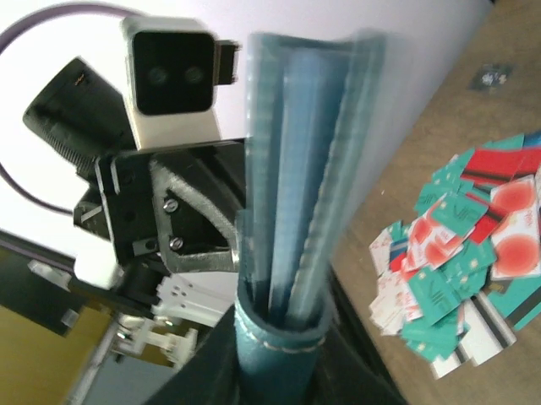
**Hey, how wide's the teal card near (459, 213)?
(a) 0.038 m (b) 0.054 m (c) 0.077 m**
(b)

**Give the depth of the teal card near (459, 213) relative to the camera.
(a) 0.713 m (b) 1.039 m (c) 0.489 m**
(c)

